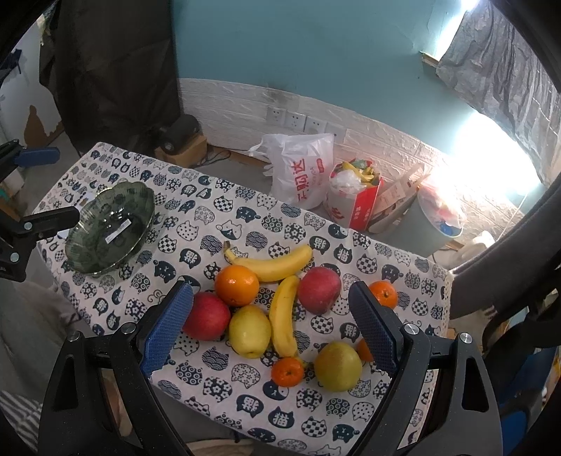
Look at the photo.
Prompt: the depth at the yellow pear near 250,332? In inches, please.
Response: 10.3 in.

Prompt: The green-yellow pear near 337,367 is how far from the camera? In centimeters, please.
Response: 23.6 cm.

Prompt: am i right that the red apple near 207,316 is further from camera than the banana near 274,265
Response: No.

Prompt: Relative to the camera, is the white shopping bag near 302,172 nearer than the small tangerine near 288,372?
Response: No.

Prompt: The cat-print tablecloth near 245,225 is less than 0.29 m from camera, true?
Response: No.

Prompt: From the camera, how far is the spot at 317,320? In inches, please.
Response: 13.2 in.

